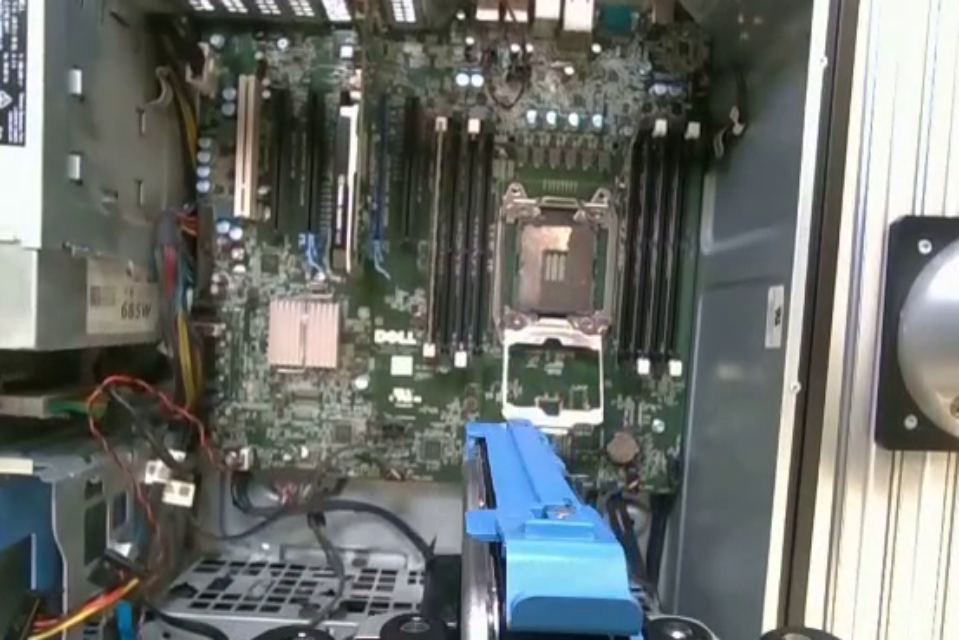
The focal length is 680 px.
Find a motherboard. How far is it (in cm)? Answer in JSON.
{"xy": [448, 219], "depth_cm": 43.3}
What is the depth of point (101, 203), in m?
0.337
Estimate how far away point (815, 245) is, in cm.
29.2
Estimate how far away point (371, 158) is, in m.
0.421
